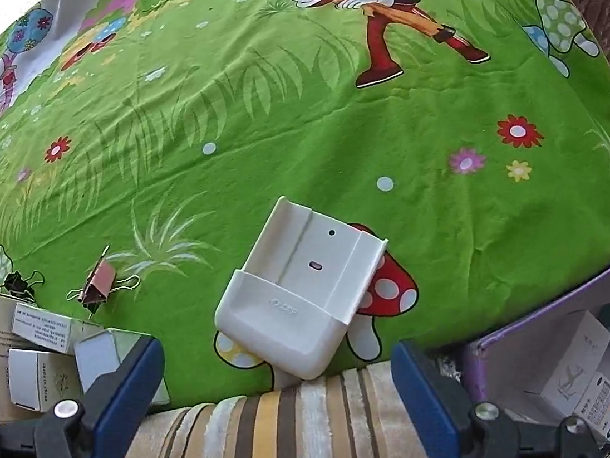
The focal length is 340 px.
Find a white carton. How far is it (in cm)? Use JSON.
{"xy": [43, 378], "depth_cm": 16.6}
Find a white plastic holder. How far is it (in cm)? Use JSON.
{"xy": [290, 305], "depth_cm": 15.9}
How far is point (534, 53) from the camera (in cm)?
17.9
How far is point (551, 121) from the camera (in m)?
0.170
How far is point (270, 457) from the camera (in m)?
0.119
